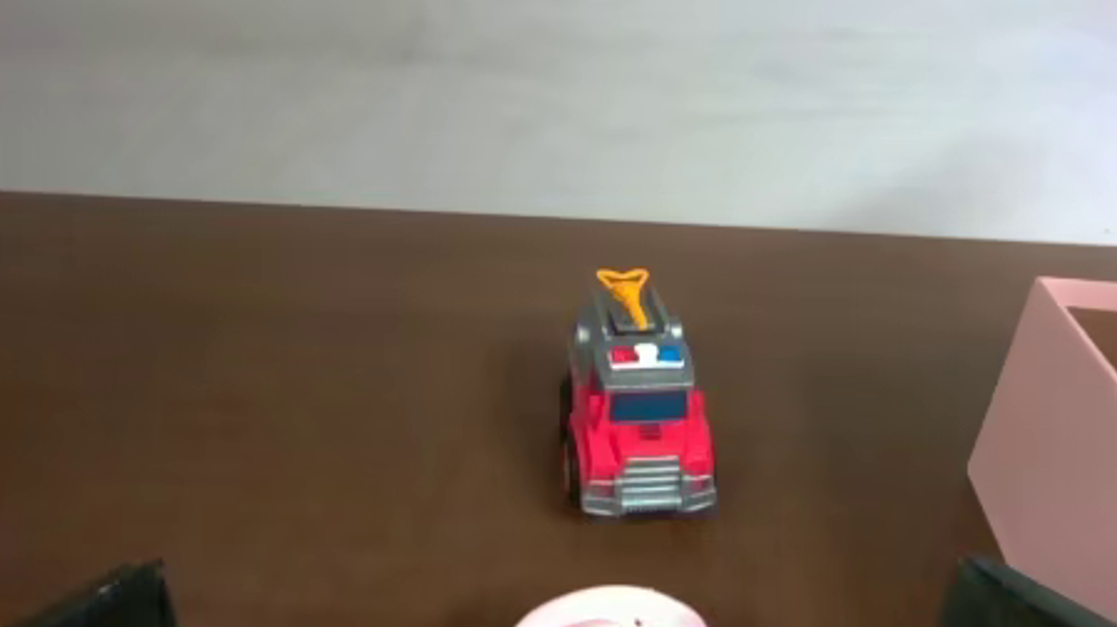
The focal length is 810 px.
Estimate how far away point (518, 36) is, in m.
0.567
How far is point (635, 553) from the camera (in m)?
0.329
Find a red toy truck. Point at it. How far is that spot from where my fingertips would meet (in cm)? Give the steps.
Where the fingertips would meet: pixel (554, 604), depth ≈ 9.5 cm
Red toy truck: pixel (640, 451), depth ≈ 33.4 cm
Ahead = object depth − fingertip depth = 33.4 − 9.5 = 23.9 cm
Right of the fingertips ≈ 3.3 cm
Down from the fingertips ≈ 2.1 cm
Total distance = √(ahead² + right² + down²) = √(23.9² + 3.3² + 2.1²) = 24.2 cm
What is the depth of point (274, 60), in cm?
59.0
